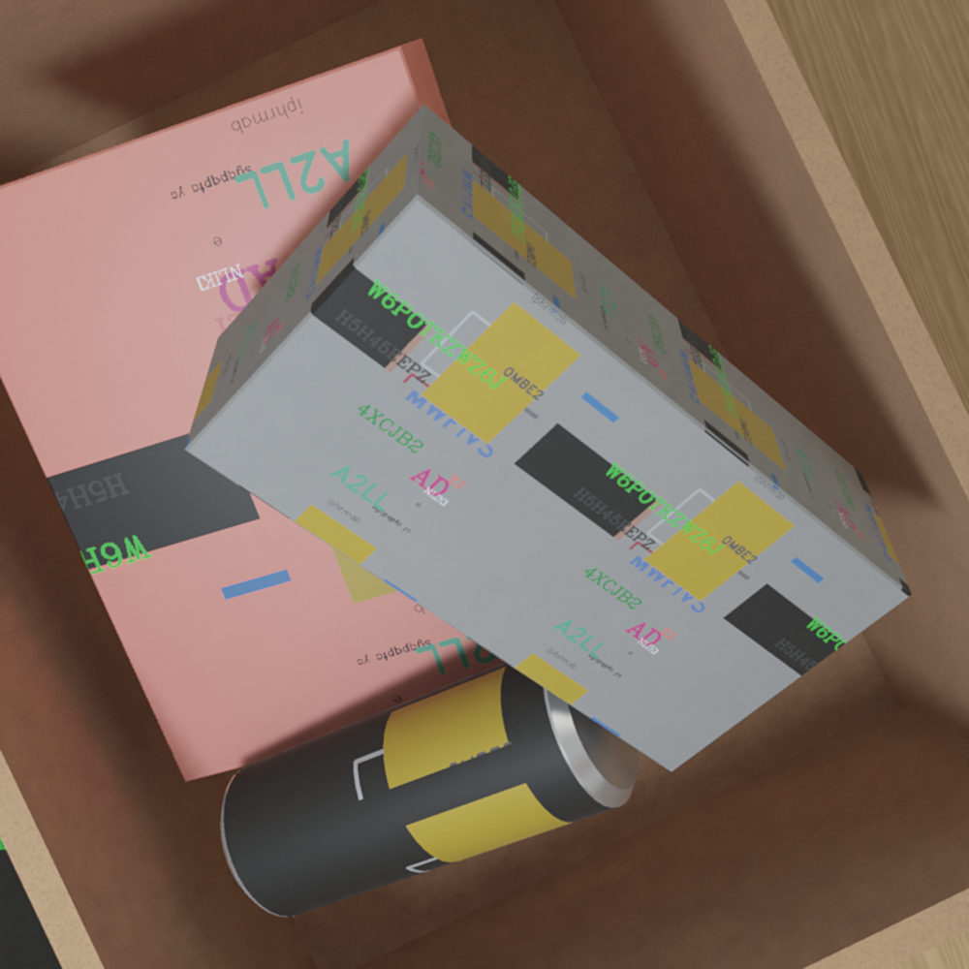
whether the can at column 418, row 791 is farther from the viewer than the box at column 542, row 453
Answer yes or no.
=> Yes.
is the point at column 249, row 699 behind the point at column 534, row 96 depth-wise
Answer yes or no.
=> No.
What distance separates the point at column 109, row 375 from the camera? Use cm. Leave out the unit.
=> 43.9
